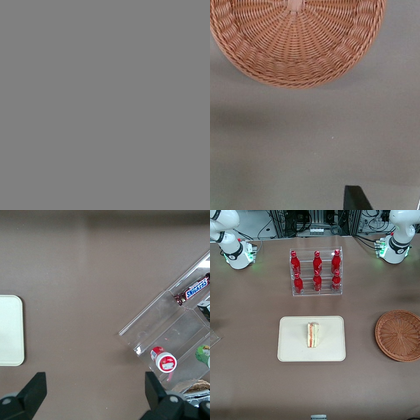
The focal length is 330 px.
1. Checking: how far is the spot at x=345, y=161 from my camera right now? Tell me briefly.
The camera sees the spot at x=345, y=161 at a depth of 27.1 inches.
2. Tell me how far into the scene the spot at x=325, y=189 sits, measured from the camera. Tell me briefly.
Seen from the camera, the spot at x=325, y=189 lies at a depth of 28.0 inches.
3. If I'm looking through this camera, how far away is the spot at x=393, y=110? Tell me briefly.
The distance from the camera to the spot at x=393, y=110 is 25.8 inches.
4. How far is the spot at x=269, y=135 from where the picture was taken? Tell me briefly.
From where the picture was taken, the spot at x=269, y=135 is about 25.9 inches away.
5. What's the camera depth reading for the spot at x=322, y=70? Tell me briefly.
The distance between the lens and the spot at x=322, y=70 is 22.7 inches.
6. what's the real distance the spot at x=345, y=161 to the spot at x=325, y=189
Tell me briefly.
Taking depth into account, the spot at x=345, y=161 and the spot at x=325, y=189 are 3.1 inches apart.
7. Distance from the spot at x=393, y=110 to the spot at x=269, y=135? Tell me briefly.
The distance from the spot at x=269, y=135 to the spot at x=393, y=110 is 9.8 inches.
8. Tell me the distance from the viewpoint to the spot at x=392, y=78. Tell me briefly.
The camera is separated from the spot at x=392, y=78 by 24.9 inches.
